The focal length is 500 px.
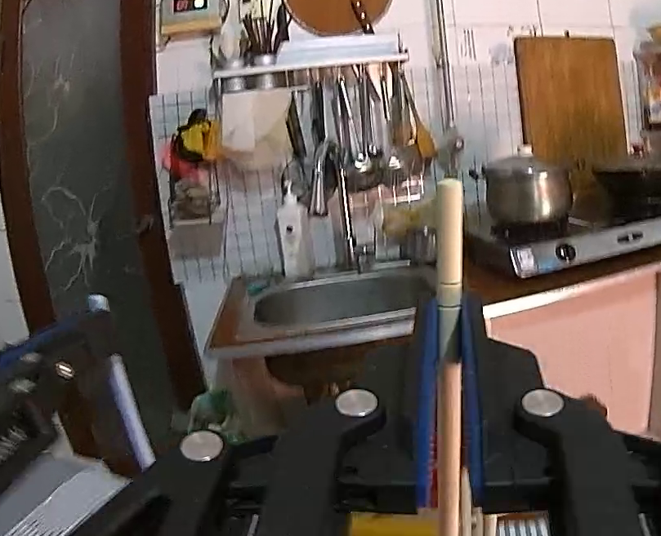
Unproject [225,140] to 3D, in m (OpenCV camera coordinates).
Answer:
(-0.296, -0.336, 1.337)

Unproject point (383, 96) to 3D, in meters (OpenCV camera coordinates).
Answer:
(0.154, -0.522, 1.469)

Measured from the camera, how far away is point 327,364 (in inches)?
45.75

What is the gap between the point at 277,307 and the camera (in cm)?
128.3

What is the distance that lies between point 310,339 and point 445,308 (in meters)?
0.94

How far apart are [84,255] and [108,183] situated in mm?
266

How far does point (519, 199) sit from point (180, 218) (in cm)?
93.1

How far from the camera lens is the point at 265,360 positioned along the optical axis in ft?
4.05

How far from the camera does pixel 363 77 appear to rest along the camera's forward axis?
1450mm

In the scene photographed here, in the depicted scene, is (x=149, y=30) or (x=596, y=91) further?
(x=596, y=91)

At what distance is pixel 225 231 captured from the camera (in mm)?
1574

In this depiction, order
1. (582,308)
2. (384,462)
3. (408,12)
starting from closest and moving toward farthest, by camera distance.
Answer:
(384,462) → (582,308) → (408,12)

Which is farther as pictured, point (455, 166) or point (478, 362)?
point (455, 166)

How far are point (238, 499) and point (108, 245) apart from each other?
5.520 feet

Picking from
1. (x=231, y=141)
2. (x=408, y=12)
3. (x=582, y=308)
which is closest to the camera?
(x=582, y=308)

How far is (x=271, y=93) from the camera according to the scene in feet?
4.45

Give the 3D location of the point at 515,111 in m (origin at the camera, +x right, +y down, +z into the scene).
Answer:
(0.617, -0.525, 1.553)

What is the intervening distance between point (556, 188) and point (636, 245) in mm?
273

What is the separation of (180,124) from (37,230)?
660 millimetres

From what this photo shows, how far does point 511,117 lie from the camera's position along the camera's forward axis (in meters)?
1.56

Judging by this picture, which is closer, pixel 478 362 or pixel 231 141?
pixel 478 362

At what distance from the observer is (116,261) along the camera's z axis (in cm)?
159.8

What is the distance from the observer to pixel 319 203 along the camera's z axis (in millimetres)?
1471
